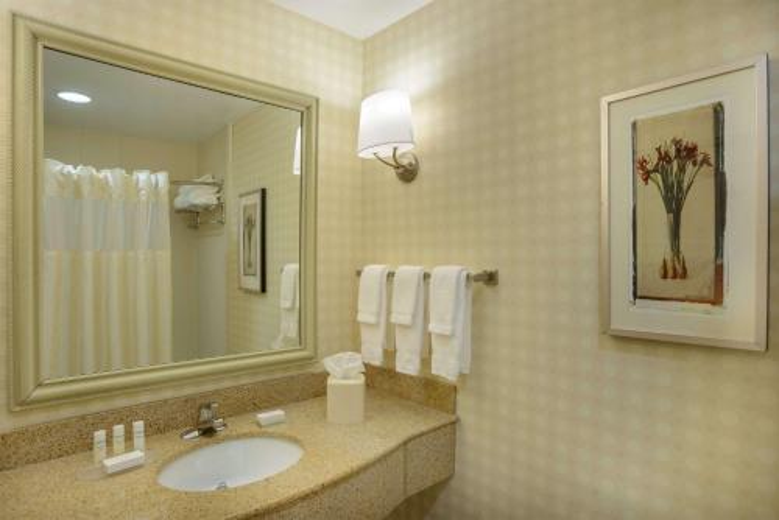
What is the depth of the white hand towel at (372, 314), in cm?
173.2
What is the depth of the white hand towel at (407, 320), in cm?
159.9
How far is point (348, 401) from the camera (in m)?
1.54
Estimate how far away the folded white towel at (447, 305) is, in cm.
149.5
